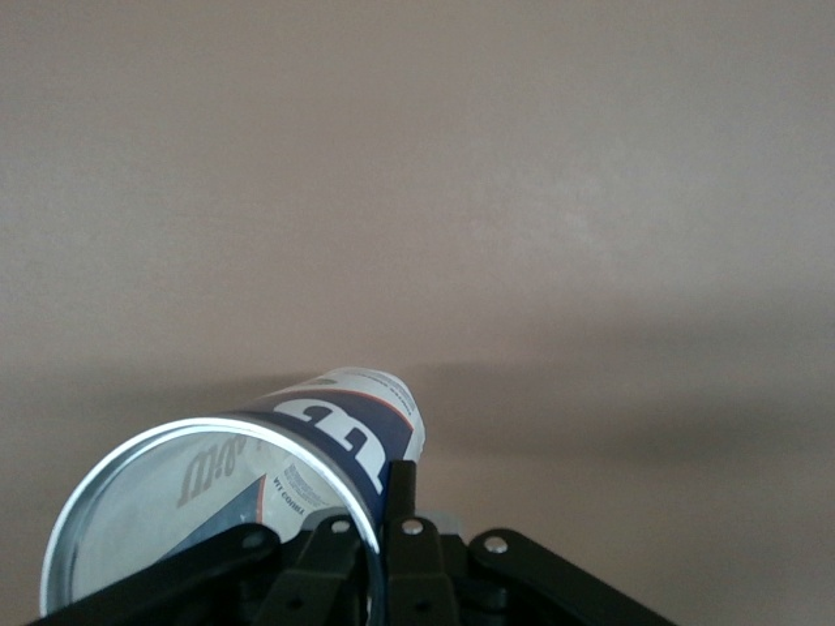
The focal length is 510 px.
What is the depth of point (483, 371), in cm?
41.5
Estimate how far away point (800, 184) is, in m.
0.437
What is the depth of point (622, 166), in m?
0.416
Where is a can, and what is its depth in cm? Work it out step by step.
Pixel: (311, 446)
Edges: (66, 501), (386, 476)
Apparent size = sqrt((386 - 66)**2 + (501 - 476)**2) = 321 px
Real size ~ 8.7 cm
Depth = focal length * real size / apparent size = 510 * 8.7 / 321 = 13.8 cm
